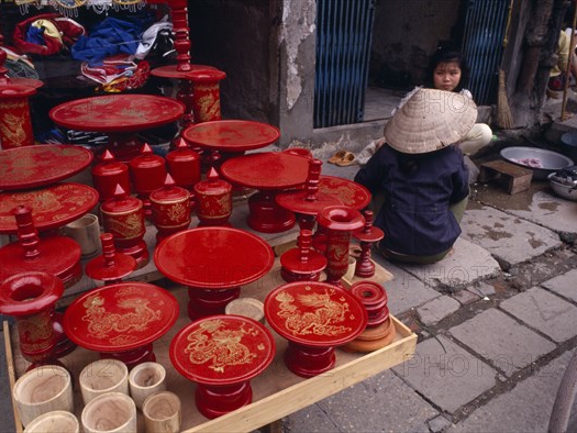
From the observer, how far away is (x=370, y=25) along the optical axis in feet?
17.0

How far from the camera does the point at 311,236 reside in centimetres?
191

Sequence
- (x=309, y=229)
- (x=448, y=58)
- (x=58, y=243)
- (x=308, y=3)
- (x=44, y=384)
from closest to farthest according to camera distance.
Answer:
(x=44, y=384) < (x=58, y=243) < (x=309, y=229) < (x=448, y=58) < (x=308, y=3)

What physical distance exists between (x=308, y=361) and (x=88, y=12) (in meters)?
4.49

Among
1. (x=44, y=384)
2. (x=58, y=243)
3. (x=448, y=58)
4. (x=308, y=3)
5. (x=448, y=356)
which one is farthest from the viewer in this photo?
(x=308, y=3)

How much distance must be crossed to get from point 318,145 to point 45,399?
421cm

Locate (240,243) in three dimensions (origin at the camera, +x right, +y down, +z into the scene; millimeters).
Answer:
(-196, 109, 1920)

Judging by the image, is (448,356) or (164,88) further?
(164,88)

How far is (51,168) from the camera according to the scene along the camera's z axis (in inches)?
76.6

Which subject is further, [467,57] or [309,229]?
[467,57]

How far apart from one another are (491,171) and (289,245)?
3.98 meters

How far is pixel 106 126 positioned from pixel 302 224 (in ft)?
3.14

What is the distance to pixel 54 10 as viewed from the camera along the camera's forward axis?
14.2ft

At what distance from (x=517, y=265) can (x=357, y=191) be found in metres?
2.36

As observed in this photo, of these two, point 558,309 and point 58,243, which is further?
point 558,309

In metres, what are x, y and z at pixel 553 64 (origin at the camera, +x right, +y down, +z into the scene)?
(3.63, -2.08, 6.46)

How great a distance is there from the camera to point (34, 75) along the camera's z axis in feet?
11.5

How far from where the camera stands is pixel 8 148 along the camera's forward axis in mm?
2146

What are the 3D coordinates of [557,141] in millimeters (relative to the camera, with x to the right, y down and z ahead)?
(4013, -1122, 7027)

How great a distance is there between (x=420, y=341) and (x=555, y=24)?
5.32 m

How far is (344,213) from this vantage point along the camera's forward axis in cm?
186

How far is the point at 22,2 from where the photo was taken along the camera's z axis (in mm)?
3081

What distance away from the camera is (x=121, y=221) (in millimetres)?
1838
